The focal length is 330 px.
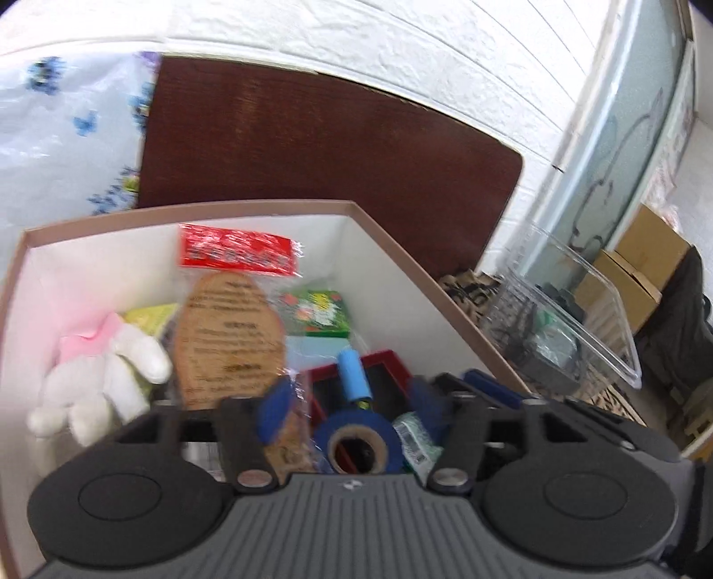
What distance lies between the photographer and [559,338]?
361 millimetres

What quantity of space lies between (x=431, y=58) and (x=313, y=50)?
145 millimetres

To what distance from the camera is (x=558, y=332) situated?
35.8cm

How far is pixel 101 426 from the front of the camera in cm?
11.9

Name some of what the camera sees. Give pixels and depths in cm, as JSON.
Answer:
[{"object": "box", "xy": [401, 254], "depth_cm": 27.3}]

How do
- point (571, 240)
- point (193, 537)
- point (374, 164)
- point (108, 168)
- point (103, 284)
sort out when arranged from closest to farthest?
point (193, 537), point (108, 168), point (103, 284), point (374, 164), point (571, 240)

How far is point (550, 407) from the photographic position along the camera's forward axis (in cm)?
8.4

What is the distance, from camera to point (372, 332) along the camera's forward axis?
0.319m

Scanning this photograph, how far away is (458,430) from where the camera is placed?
0.078 metres

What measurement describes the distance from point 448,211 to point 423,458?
12.45 inches

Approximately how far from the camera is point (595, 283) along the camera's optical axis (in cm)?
49.4

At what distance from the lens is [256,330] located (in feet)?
0.726

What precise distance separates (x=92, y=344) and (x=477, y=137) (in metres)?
0.464

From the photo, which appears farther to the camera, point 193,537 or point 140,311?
point 140,311

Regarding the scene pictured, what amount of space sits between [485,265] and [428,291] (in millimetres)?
387

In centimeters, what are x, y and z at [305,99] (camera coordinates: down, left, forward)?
(-16.8, 3.8, 23.7)

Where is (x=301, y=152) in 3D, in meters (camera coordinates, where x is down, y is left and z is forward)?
(-0.131, 0.044, 0.269)

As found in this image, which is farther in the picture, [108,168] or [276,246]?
[276,246]
